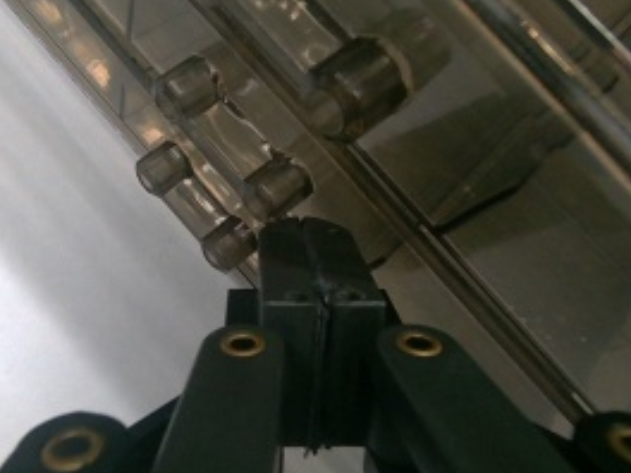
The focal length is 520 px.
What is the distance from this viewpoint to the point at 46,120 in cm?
13.7

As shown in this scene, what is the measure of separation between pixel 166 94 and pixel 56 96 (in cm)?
6.7

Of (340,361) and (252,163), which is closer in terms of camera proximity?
(340,361)

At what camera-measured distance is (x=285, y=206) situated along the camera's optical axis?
0.087 meters

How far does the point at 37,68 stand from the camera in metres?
0.141

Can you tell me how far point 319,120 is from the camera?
6.8 centimetres

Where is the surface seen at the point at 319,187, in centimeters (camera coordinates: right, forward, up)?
(0.0, 8.7, 0.8)

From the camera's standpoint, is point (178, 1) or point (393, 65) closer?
point (393, 65)

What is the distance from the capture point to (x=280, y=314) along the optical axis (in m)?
0.074

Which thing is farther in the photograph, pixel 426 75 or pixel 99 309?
pixel 99 309

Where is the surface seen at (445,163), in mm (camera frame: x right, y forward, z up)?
(18, 76, 10)

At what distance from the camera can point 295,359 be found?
0.074 metres

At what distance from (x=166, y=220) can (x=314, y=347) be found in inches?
3.25

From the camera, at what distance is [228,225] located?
0.125 meters

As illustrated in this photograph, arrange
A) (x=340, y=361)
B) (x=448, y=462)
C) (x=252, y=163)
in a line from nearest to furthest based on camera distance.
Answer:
1. (x=448, y=462)
2. (x=340, y=361)
3. (x=252, y=163)

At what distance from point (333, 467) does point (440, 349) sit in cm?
8.2

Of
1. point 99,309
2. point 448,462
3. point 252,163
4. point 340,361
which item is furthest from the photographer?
point 99,309

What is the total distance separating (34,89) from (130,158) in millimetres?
34

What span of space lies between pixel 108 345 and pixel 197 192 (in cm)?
4.5

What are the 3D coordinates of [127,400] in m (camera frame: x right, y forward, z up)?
(-0.046, 0.125, -0.041)

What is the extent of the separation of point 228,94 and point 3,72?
0.084m

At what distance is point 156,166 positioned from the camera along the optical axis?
0.124 metres

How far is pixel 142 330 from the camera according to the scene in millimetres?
131
